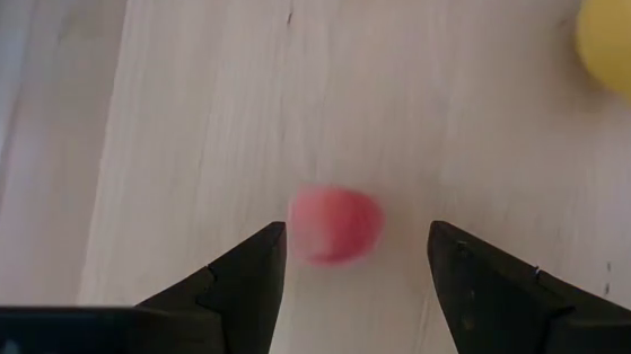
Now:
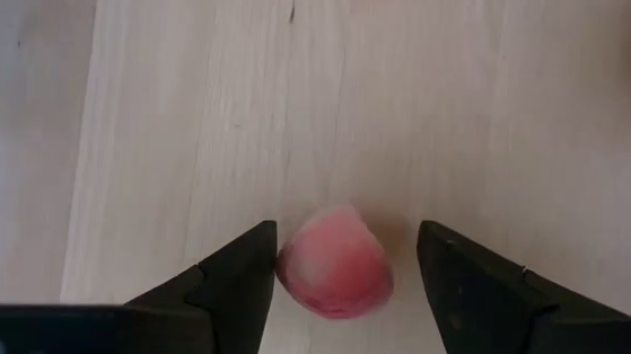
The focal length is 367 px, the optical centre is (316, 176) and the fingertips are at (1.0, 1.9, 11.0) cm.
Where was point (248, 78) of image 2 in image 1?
[251, 73]
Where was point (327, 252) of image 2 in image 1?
[315, 221]
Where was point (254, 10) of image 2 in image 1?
[258, 14]
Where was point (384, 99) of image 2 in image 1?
[361, 93]
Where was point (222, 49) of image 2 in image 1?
[231, 46]
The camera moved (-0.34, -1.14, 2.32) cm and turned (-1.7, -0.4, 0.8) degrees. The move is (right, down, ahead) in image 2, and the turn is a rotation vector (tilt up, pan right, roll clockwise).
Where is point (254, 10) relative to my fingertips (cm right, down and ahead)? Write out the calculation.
Same point in image 1: (258, 14)
Lens distortion: small
With the camera's turn undone = (258, 14) rotated by (1.7, 0.4, -0.8) degrees = (257, 2)
Parallax in y = 2 - 10 = -8 px, too small to triangulate
Estimated depth ≈ 12.3 cm
Right of the camera = (x - centre x) * depth / focal length = (254 - 316) * 12.3 / 367 = -2.1 cm
Down from the camera = (y - centre y) * depth / focal length = (10 - 176) * 12.3 / 367 = -5.6 cm
From the fingertips = (right, down, depth) - fingertips = (-2.1, -5.6, 12.3) - (1.0, 1.9, 11.0) = (-3.1, -7.5, 1.3) cm
If I closed now, would that point be between the fingertips? no
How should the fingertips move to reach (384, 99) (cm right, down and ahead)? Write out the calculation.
Same point in image 1: (361, 93)
Lens distortion: small
With the camera's turn undone = (361, 93) rotated by (1.7, 0.4, -0.8) degrees = (363, 81)
Parallax in x = 363 - 384 = -21 px
Pixels from centre = 363 - 316 = 47 px
Depth = (focal length * move right - pixels from centre * move ahead) / parallax = (367 * (-0.34) - 47 * 2.32) / (-21) = (-124.78 - 109.04) / (-21) = -233.82 / (-21) = 11.1 cm
Right of the camera = (x - centre x) * depth / focal length = (384 - 316) * 11.1 / 367 = 2.1 cm
Down from the camera = (y - centre y) * depth / focal length = (99 - 176) * 11.1 / 367 = -2.3 cm
From the fingertips = (right, down, depth) - fingertips = (2.1, -2.3, 11.1) - (1.0, 1.9, 11.0) = (1.1, -4.2, 0.1) cm
If I closed now, would that point be between the fingertips? no
